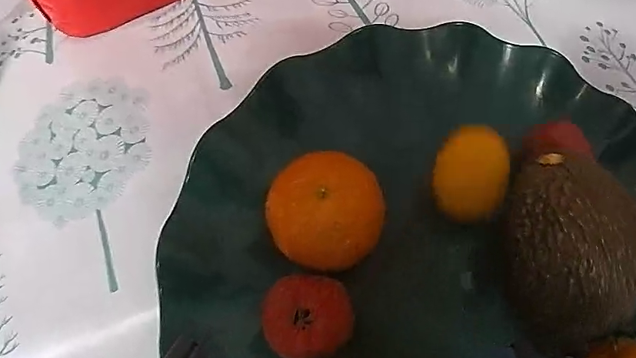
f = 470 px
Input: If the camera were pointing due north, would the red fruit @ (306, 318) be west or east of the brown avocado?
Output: West
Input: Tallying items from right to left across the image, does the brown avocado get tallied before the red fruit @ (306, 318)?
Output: Yes
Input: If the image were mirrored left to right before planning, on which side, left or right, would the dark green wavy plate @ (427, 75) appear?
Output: Left
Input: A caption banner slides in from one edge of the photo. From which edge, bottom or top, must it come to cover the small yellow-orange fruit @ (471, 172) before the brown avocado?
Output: Top
